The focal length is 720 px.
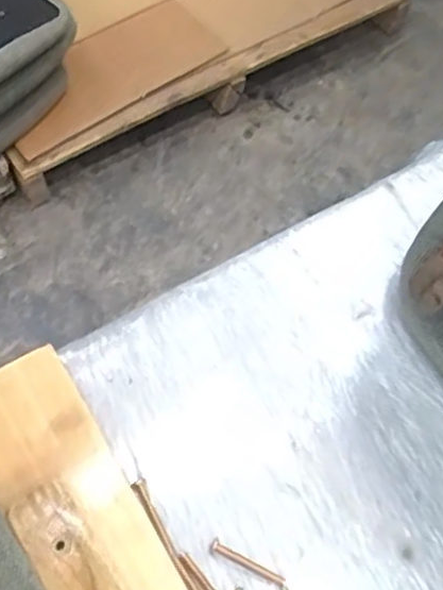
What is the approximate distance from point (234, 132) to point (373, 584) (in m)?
1.23

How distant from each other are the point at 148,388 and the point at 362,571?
0.624 feet

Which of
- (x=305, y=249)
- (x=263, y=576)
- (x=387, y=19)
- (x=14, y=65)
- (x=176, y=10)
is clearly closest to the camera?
(x=263, y=576)

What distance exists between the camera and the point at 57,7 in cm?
124.1

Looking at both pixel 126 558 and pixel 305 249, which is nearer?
pixel 126 558

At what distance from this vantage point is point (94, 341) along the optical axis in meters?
0.54

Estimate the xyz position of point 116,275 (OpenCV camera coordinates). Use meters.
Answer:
(-0.202, -0.038, 1.395)

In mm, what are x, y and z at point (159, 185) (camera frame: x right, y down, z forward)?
(-128, -228, 1498)

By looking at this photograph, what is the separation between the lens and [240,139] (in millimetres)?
1570

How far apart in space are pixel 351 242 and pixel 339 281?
0.123ft

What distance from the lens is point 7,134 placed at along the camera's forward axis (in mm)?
1323

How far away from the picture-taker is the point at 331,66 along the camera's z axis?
1.67 meters

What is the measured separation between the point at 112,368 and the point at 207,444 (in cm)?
8.9

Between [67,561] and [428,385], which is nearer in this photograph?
[67,561]

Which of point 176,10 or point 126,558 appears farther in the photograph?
point 176,10

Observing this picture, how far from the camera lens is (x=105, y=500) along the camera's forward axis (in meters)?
0.47

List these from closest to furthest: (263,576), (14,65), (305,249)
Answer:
(263,576) < (305,249) < (14,65)

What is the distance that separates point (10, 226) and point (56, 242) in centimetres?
9.5

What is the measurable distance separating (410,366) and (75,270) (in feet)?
3.14

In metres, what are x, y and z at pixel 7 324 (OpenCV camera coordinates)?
(-0.393, 0.054, 1.347)

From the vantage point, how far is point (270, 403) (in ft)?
1.74

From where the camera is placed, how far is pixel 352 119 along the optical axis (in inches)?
62.71

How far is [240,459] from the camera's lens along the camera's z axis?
20.00 inches
